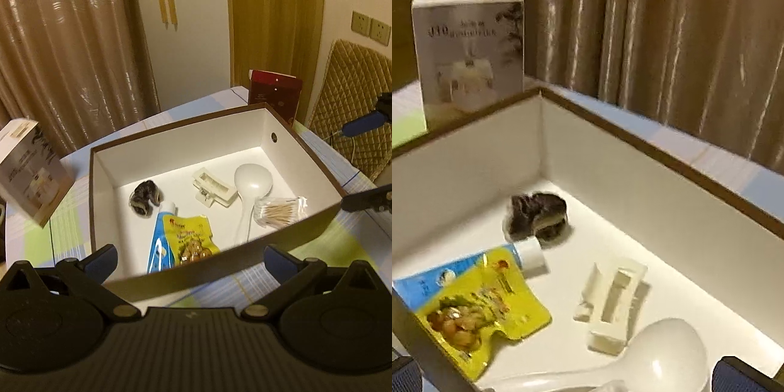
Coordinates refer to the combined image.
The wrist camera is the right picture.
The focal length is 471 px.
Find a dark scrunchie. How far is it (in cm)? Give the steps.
Position in the image: (537, 216)
Edges: (507, 217), (567, 218)
Apparent size = sqrt((567 - 507)^2 + (218 - 217)^2) = 60 px
Actual size: about 5.8 cm
Depth = focal length * actual size / apparent size = 471 * 5.8 / 60 = 45.5 cm
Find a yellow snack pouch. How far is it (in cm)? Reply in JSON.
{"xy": [479, 310], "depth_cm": 38.3}
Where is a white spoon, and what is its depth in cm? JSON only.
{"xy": [659, 364], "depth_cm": 35.1}
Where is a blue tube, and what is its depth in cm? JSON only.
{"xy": [530, 253], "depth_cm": 42.6}
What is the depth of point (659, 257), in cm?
45.6
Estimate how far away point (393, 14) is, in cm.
116.3
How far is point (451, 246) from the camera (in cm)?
46.7
